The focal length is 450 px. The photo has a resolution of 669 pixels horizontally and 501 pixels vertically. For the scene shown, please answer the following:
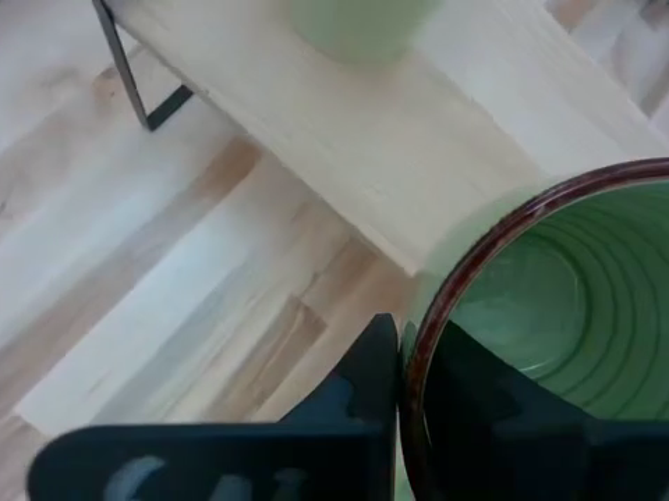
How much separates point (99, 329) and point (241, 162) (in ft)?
0.545

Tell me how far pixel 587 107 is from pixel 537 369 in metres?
0.232

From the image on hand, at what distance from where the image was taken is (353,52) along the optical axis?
0.236 m

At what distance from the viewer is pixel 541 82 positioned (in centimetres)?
29.0

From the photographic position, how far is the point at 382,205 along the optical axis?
0.246 metres

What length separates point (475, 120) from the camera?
0.271 metres

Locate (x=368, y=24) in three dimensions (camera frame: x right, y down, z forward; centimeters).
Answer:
(1.6, -10.5, 21.0)

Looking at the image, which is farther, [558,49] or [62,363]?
[62,363]

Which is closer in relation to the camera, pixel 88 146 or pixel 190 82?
pixel 190 82

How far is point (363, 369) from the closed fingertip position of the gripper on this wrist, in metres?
0.036

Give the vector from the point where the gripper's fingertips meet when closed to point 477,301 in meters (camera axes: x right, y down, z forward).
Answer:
(0.029, -0.004, 0.034)

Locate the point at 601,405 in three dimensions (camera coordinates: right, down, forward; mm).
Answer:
(80, 47, 129)

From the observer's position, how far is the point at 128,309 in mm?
340

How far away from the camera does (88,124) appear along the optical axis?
0.355 metres

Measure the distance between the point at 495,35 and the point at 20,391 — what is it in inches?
15.56

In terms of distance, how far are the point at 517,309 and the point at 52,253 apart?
324 millimetres

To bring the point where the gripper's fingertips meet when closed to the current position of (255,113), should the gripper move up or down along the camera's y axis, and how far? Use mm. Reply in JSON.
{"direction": "up", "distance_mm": 91}

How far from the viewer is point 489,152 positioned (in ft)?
0.886

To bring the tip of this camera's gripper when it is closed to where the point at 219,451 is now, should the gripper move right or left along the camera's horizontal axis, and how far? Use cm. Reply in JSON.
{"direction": "left", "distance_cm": 2.6}

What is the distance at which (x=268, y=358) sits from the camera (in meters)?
0.359

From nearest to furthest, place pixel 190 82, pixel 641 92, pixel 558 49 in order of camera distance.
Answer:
pixel 190 82 < pixel 558 49 < pixel 641 92

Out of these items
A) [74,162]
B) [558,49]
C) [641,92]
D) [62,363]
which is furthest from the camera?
[641,92]

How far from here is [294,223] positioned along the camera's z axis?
15.10 inches

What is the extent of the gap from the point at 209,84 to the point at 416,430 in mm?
207

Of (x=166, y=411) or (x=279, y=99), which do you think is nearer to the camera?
(x=279, y=99)

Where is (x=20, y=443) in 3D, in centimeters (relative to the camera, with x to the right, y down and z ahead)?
(-20.9, 12.9, 31.1)

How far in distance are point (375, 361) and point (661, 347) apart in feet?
0.324
